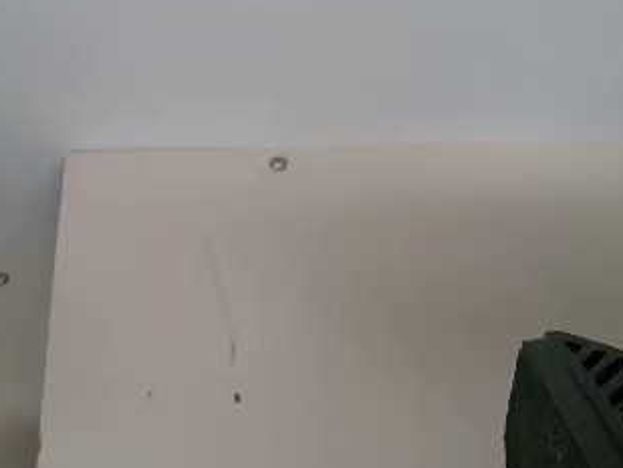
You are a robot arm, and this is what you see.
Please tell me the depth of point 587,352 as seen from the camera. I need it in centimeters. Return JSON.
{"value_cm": 10.8}

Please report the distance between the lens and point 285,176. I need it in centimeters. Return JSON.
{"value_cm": 63.1}

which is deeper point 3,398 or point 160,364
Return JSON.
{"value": "point 3,398"}

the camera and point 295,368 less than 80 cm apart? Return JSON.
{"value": true}

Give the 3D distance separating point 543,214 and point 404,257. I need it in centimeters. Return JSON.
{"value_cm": 12.2}

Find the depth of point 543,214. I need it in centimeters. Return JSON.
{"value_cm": 62.8}

